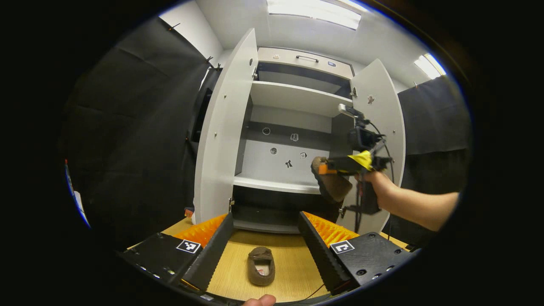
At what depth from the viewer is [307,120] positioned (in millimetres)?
767

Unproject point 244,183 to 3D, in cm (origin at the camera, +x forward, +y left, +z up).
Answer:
(47.7, 9.8, -12.3)

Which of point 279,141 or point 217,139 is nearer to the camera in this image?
point 217,139

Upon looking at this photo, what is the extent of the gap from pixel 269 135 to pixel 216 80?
892mm

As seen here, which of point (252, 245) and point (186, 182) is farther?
point (186, 182)

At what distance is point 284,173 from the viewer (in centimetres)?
77.9

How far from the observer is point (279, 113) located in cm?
76.1

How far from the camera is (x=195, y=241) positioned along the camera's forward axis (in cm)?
7.4

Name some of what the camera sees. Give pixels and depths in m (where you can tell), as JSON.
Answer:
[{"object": "handle", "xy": [306, 57], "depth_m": 0.518}, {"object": "dark bottom shelf", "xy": [263, 220], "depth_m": 0.536}, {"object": "shoe cabinet", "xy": [272, 185], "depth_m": 0.504}, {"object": "floor", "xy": [293, 263]}]

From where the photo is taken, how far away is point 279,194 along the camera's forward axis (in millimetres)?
746

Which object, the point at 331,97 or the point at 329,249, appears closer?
the point at 329,249

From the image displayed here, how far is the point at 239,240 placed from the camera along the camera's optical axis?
1.536 ft

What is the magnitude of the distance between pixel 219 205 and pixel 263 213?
1.112 feet

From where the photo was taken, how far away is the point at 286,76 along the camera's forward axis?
25.57 inches

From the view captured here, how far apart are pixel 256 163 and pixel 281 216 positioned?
0.360m

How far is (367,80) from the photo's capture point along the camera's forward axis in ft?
1.203

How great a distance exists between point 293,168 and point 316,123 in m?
0.345

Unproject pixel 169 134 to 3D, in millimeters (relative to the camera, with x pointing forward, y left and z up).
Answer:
(725, 685, 147)
